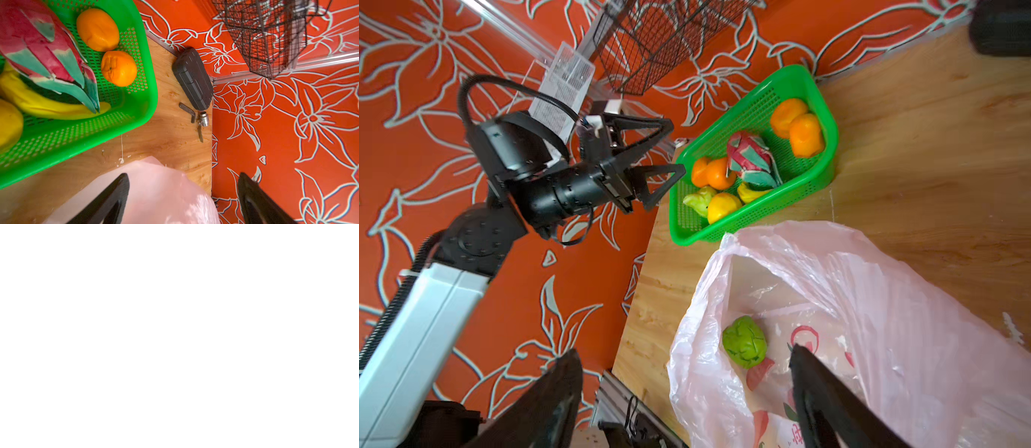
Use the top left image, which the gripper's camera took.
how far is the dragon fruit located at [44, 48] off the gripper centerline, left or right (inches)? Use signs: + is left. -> 7.1
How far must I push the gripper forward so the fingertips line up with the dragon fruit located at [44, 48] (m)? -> 0.123
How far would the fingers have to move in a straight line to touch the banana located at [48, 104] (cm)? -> 25.1
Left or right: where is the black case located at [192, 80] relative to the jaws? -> right
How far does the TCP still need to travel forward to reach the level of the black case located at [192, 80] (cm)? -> 42.1
